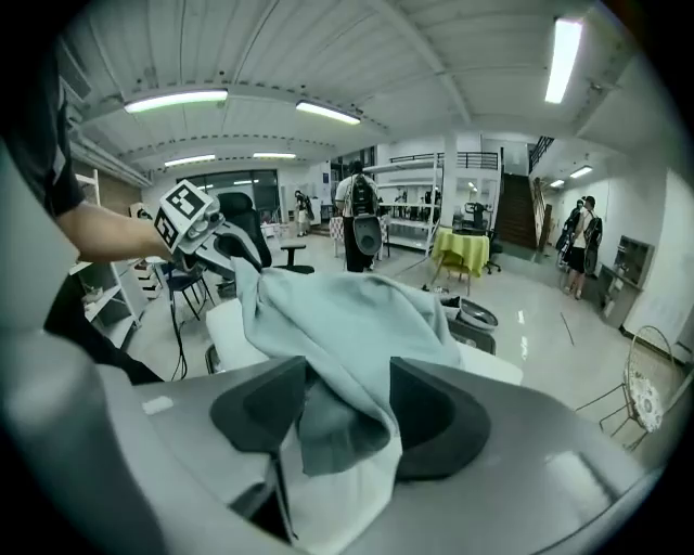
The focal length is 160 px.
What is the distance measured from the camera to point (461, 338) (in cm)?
42.6

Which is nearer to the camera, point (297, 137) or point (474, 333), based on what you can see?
point (474, 333)

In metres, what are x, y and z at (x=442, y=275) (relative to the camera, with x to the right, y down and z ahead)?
(1.467, -0.032, 2.260)

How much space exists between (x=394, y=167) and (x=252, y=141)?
139.20 inches

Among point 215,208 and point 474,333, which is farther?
point 474,333

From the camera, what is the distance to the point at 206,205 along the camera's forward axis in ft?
0.74

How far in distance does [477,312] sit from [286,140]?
210.76 inches

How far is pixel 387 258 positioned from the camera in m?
3.08

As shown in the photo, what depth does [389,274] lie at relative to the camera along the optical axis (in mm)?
2397

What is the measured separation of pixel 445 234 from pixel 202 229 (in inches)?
79.38

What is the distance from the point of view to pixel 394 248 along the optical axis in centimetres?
369.5

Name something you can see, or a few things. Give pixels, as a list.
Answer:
- pillowcase [335, 325]

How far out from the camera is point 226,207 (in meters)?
0.99

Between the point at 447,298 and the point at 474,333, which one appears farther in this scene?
the point at 447,298

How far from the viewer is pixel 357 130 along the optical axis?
3192mm

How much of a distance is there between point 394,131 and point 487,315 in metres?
4.35

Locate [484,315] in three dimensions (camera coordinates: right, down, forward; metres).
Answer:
(1.361, 0.374, 1.308)

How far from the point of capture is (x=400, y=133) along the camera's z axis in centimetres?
314.9
